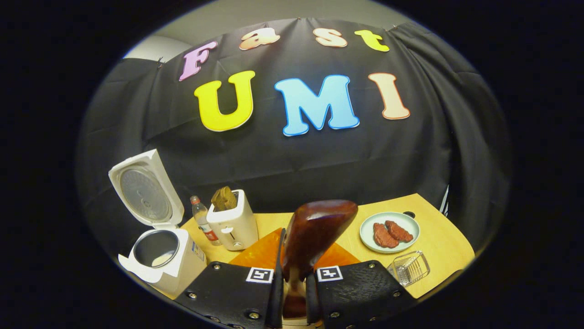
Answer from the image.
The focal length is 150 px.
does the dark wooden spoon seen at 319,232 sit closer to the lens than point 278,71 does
yep
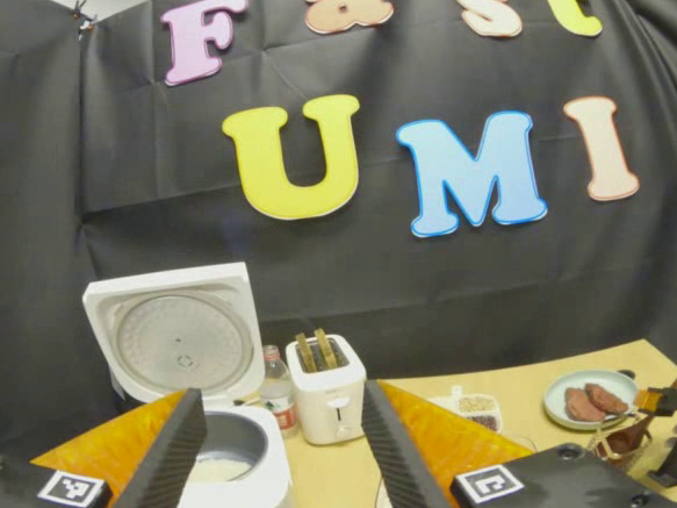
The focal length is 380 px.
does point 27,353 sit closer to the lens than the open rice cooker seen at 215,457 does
nope
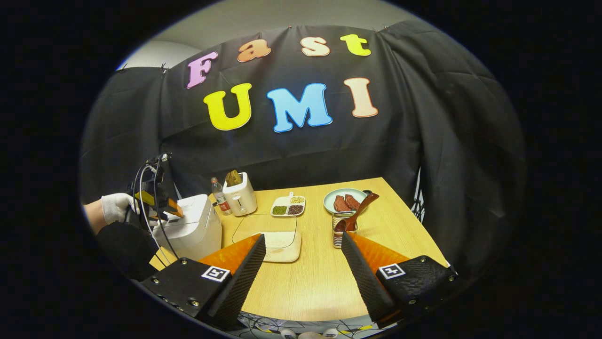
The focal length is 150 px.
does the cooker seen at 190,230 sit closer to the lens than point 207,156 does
yep
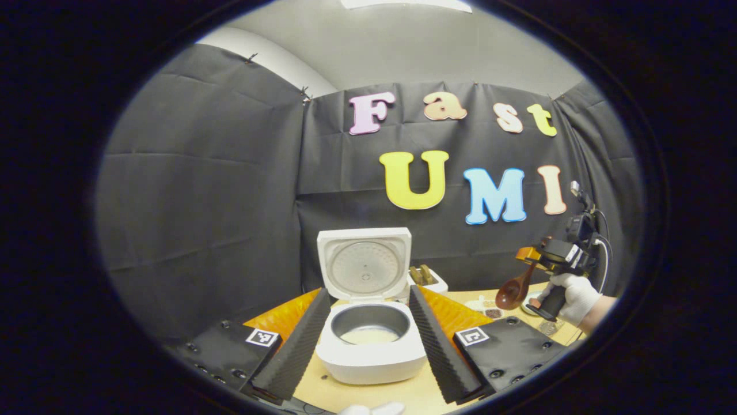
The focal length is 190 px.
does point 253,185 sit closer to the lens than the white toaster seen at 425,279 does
nope
